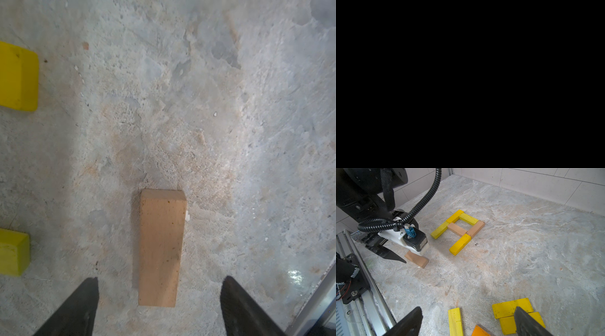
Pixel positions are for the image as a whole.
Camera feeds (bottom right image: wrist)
Can you see if the loose yellow block seen at (x=455, y=320) is left of the fingertips? (Y/N)
Y
Along the line the hand is pointing, how far ahead of the fingertips does the loose yellow block seen at (x=455, y=320) lie? Give it in centimetres. Number only.
7.7
